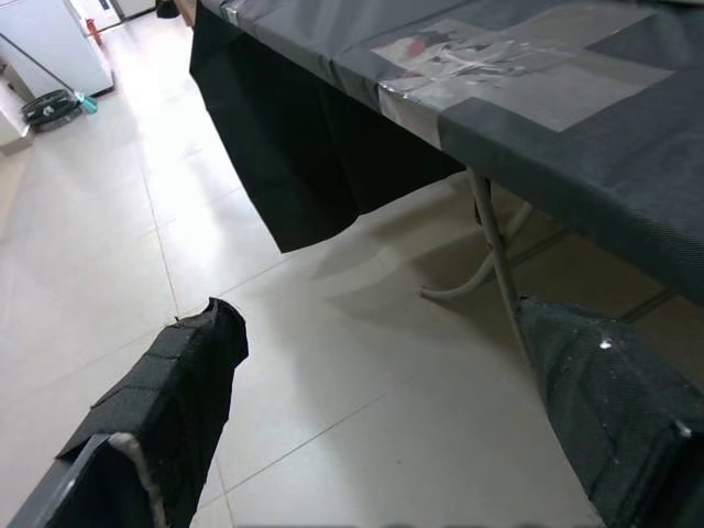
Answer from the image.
Weighing the spot at pixel (353,397) against the spot at pixel (209,331) for camera distance, the nearer is the spot at pixel (209,331).
Going straight from the spot at pixel (627,473) to the spot at pixel (567,342) covers 0.9 inches.
Between the spot at pixel (388,381) and the spot at pixel (627,473), the one that lies farther from the camera is the spot at pixel (388,381).
Along the camera's viewing axis, the spot at pixel (611,499) is 2.8 inches out.
In the real scene, the spot at pixel (388,381) and the spot at pixel (604,131) are separated by 31.4 inches, point to point.
Straight-line distance, the spot at pixel (353,397) to the spot at pixel (611,499): 33.7 inches.
Relative to the camera, the spot at pixel (567,342) sits at a depth of 3.2 inches.
The camera sees the spot at pixel (604,131) at a depth of 6.1 inches.
